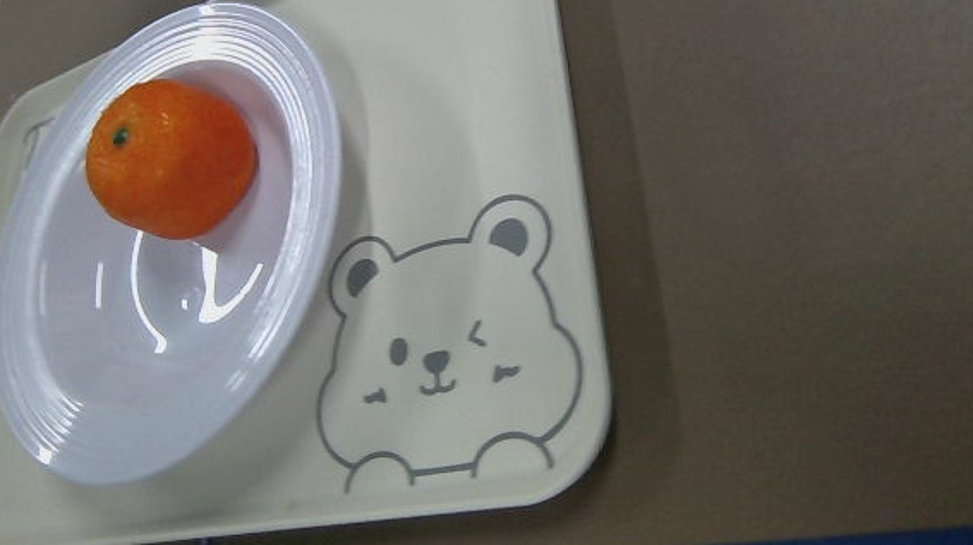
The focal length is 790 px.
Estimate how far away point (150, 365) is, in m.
0.376
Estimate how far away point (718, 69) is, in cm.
28.5
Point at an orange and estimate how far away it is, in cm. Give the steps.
Position in the image: (170, 158)
Edges: (139, 228), (203, 88)
Span in pixels = sqrt((203 - 139)^2 + (228 - 88)^2) = 154 px
True span: about 6.9 cm
Depth = focal length * true span / span in pixels = 790 * 6.9 / 154 = 35.4 cm
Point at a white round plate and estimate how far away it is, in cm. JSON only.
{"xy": [157, 432], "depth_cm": 35.3}
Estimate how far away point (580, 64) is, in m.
0.314
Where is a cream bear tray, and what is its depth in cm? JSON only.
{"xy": [481, 53], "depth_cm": 34.0}
